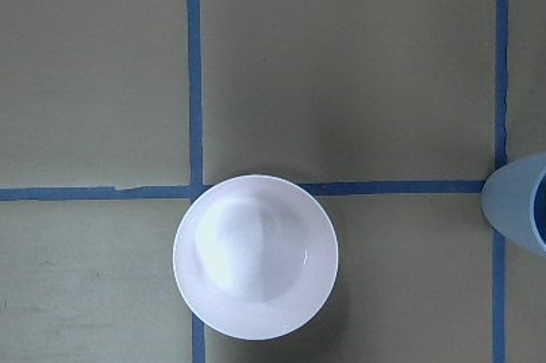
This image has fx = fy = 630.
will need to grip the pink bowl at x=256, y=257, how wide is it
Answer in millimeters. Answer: 122 mm
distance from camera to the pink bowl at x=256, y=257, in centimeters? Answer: 49.1 cm
